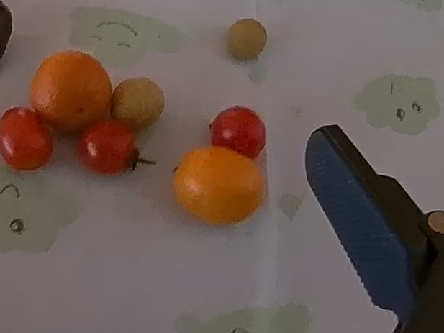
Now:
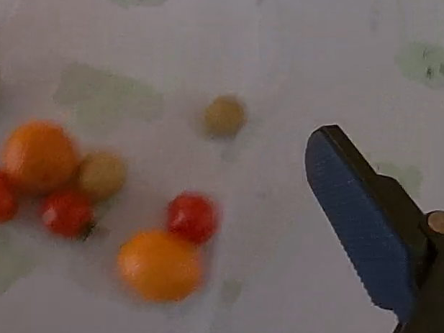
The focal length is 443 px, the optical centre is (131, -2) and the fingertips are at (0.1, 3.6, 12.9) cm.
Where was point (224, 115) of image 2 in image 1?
[246, 36]
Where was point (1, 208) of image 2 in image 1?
[35, 151]
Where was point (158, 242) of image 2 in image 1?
[216, 155]
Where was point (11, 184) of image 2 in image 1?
[45, 121]
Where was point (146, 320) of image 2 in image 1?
[214, 246]
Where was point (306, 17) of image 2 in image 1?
out of view
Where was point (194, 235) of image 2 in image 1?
[246, 148]
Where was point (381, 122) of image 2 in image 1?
[385, 40]
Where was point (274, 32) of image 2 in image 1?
out of view
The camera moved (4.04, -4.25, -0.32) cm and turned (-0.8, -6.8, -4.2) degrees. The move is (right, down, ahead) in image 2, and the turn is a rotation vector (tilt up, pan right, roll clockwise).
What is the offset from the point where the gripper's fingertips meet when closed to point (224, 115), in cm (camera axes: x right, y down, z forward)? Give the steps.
In image 1: (246, 36)
Lens distortion: small
Corrected for the turn = (246, 36) rotated by (0.8, 6.8, 4.2) degrees = (301, 42)
Shift in x = 301 − 224 = 77 px
Pixels from centre = 301 − 131 = 170 px
Depth = (focal length × move right − pixels from centre × move ahead) / shift = (443 × 4.04 − 170 × (-0.32)) / 77 = (1789.72 − (-54.4)) / 77 = 1844.12 / 77 = 23.9 cm
Right of the camera ≈ 5.2 cm
Down from the camera ≈ 6.6 cm
From the fingertips = (right, down, depth) − fingertips = (5.2, 6.6, 23.9) − (0.1, 3.6, 12.9) = (5.1, 3.0, 11.0) cm
Would closing now pinch that exact spot? no
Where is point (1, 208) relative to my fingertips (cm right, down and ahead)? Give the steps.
In image 1: (35, 151)
Lens distortion: too large to triangulate
Depth by eye ≈ 19.8 cm
Right of the camera ≈ -6.5 cm
Down from the camera ≈ 10.6 cm
From the fingertips = (right, down, depth) − fingertips = (-6.5, 10.6, 19.8) − (0.1, 3.6, 12.9) = (-6.6, 7.0, 6.9) cm
Would closing now pinch that exact spot? no
